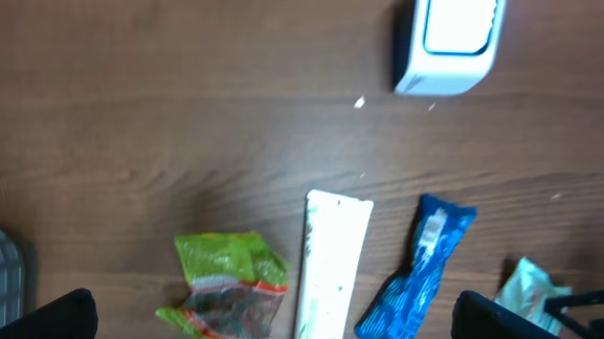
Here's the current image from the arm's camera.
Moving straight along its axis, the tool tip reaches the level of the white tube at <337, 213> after 10.6 inches.
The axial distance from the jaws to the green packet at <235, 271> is 8.3 inches.
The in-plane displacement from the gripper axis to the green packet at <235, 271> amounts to 1.4 inches left and 6.4 inches down.
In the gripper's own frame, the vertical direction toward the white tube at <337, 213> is down.
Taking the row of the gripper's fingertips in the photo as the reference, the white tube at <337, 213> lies above it.
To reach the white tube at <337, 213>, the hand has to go right.
